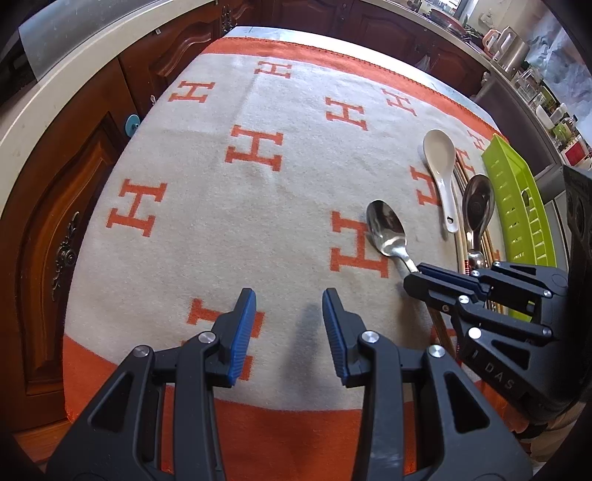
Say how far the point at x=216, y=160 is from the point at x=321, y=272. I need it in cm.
11.8 cm
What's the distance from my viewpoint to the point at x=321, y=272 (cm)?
Estimated at 14.8 cm.
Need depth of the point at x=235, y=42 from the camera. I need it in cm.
That's 26.6 cm.
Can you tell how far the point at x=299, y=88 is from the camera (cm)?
I'd say 22.4 cm.
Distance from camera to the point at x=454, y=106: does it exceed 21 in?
No
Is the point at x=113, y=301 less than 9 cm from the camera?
No
